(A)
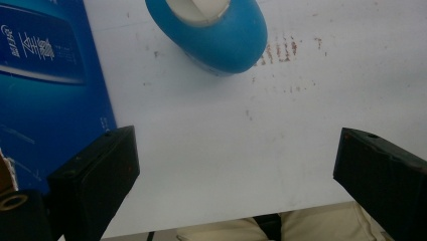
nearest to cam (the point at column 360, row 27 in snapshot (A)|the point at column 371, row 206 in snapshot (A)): point at column 371, row 206 in snapshot (A)
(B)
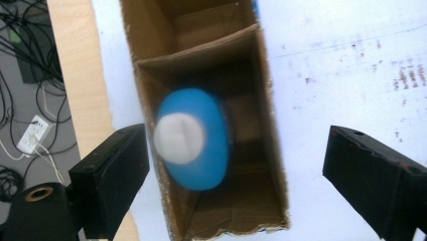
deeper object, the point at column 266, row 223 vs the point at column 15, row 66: point at column 15, row 66
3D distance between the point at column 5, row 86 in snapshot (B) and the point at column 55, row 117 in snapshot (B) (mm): 326
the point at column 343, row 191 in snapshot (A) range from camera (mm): 357
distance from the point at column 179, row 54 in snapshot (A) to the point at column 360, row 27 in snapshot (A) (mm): 256
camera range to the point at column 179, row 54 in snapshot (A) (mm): 295
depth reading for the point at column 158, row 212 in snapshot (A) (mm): 349
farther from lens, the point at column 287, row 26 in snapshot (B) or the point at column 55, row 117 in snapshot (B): point at column 55, row 117 in snapshot (B)
